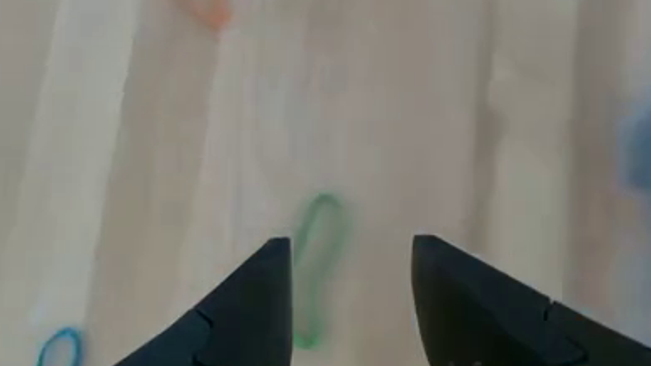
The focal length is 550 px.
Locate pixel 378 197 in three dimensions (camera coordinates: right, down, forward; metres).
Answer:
(0.027, 0.007, 0.281)

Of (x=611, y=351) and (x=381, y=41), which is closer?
(x=611, y=351)

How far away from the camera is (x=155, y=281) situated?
0.900ft

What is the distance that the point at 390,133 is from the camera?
28.6cm

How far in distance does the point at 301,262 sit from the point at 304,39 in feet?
0.391

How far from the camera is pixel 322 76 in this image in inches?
11.40

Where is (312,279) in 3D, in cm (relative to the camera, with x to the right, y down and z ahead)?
(-0.7, 4.8, 27.5)

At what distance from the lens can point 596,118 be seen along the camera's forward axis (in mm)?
287

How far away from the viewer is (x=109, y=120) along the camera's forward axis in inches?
11.24

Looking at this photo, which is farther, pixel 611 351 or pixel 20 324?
pixel 20 324

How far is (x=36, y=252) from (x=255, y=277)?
0.237m

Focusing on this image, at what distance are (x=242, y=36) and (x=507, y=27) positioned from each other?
0.143m

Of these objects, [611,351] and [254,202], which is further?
[254,202]

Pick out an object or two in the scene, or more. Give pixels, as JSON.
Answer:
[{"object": "green band", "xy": [319, 272]}]

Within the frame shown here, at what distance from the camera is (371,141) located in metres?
0.285

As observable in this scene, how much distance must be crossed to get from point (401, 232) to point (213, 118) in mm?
115

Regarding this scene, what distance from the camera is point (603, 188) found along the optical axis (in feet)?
0.926

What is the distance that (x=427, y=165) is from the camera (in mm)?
283
